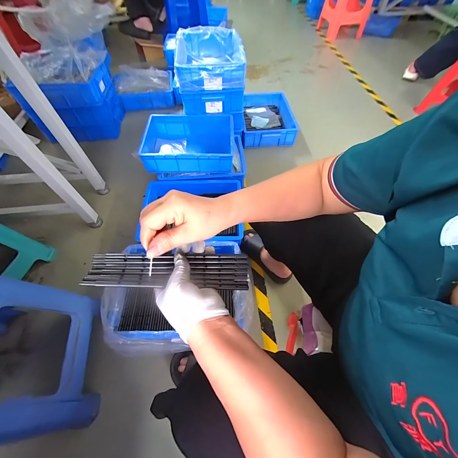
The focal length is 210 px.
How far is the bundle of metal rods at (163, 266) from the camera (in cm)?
31.1
